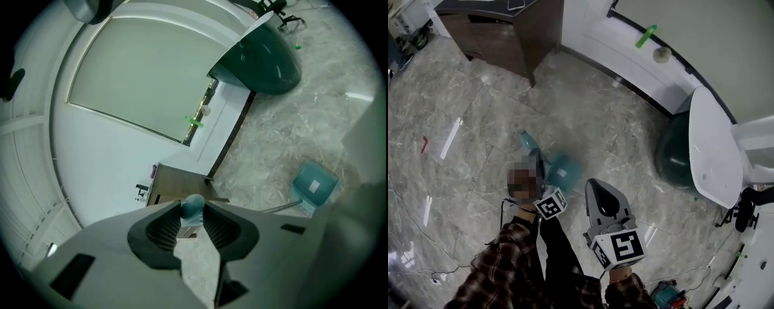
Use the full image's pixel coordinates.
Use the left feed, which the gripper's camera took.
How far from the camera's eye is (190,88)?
3.244 ft

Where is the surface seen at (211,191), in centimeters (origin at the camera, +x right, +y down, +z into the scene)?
(27.4, 49.3, 120.7)

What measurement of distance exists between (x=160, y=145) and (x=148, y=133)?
19.6 centimetres

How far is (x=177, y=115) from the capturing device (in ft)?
3.568

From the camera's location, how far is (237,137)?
1.102 meters

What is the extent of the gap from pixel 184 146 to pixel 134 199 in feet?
3.683

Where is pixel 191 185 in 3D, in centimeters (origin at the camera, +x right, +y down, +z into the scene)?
(-0.8, 30.8, 90.9)

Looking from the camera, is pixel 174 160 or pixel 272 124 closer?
pixel 272 124

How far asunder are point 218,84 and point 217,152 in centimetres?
95.1

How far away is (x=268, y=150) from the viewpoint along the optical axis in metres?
0.666

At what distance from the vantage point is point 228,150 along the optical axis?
3.883 feet

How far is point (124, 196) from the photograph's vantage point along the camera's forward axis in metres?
1.144

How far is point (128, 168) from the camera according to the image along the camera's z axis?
3.323ft

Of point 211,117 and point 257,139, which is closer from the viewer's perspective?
point 257,139

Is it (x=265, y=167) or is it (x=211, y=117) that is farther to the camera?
(x=211, y=117)

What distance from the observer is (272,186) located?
0.538 m

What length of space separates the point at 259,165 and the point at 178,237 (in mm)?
1310
